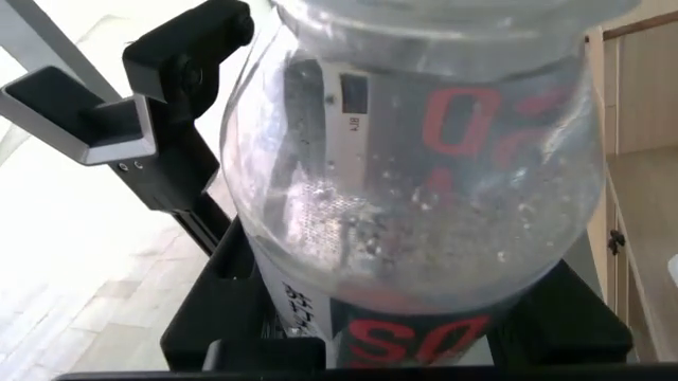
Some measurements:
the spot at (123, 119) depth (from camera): 0.261 m
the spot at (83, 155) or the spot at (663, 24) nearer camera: The spot at (83, 155)
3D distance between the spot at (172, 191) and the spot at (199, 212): 0.037 m
